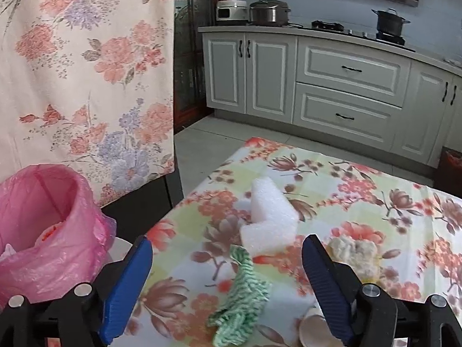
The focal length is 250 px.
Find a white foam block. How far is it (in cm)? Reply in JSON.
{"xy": [272, 216], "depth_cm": 26.7}
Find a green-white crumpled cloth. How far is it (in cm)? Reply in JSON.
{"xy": [244, 301], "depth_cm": 20.8}
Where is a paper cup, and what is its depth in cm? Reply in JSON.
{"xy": [317, 332], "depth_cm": 17.4}
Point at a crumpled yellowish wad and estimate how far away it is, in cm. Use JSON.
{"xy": [353, 254], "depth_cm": 24.2}
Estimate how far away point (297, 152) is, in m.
0.47
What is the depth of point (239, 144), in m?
1.74
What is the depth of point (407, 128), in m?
1.26
